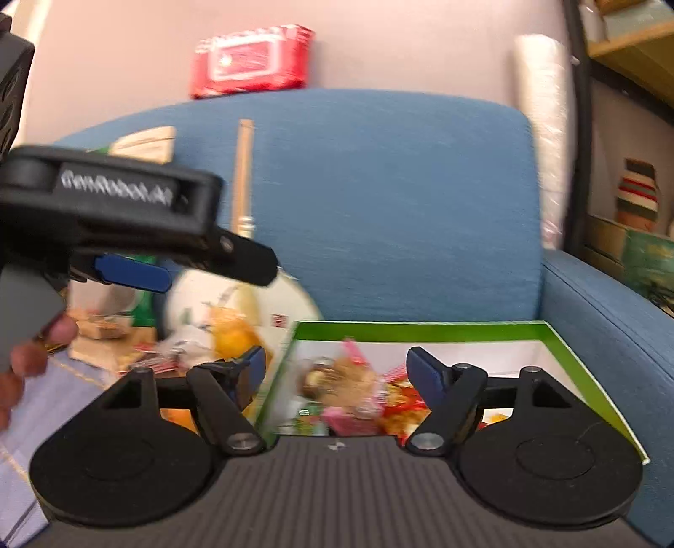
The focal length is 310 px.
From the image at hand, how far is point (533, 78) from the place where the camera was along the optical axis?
30.6cm

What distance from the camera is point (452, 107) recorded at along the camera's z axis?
32.4 cm

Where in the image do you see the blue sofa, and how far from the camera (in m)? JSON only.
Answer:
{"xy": [400, 202], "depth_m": 0.317}

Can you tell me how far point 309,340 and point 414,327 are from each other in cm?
10.6

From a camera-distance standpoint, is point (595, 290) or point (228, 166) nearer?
point (595, 290)

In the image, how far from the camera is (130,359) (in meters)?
0.266

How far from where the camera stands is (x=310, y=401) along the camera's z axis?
0.799 feet

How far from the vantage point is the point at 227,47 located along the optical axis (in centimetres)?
32.2

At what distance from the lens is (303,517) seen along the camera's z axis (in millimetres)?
37

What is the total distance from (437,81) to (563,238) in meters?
0.291

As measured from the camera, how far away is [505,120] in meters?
0.320

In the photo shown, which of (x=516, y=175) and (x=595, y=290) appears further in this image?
(x=516, y=175)

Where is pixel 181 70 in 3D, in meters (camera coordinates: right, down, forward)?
(-0.255, -0.331, 0.378)

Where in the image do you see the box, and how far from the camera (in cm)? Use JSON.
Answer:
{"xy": [421, 331], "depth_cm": 30.3}

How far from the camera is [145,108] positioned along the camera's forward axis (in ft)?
1.291

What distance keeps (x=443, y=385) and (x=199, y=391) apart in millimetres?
73

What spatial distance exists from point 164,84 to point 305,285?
0.415 metres

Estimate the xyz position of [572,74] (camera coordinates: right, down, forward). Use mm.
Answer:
(350, -306, 302)
